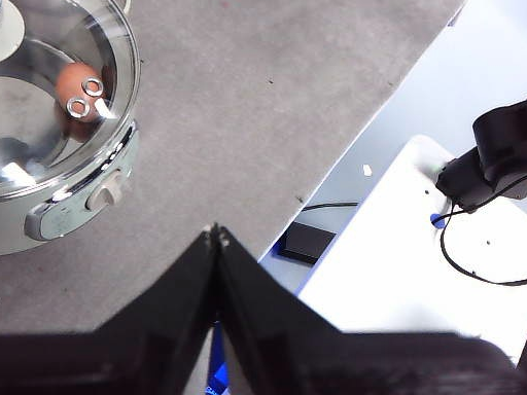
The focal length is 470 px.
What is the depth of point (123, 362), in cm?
5.3
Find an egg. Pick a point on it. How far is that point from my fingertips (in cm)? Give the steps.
Where the fingertips would meet: at (215, 242), depth: about 13.3 cm
Egg: at (78, 81), depth: about 36.9 cm
Forward = object depth - fingertip depth = 36.9 - 13.3 = 23.6 cm
Right of the fingertips: about -10.8 cm
Down from the fingertips: about -8.0 cm
Straight-line distance = sqrt(forward^2 + right^2 + down^2) = sqrt(23.6^2 + (-10.8)^2 + (-8.0)^2) = 27.2 cm
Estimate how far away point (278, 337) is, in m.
0.06
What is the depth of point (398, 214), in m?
0.56
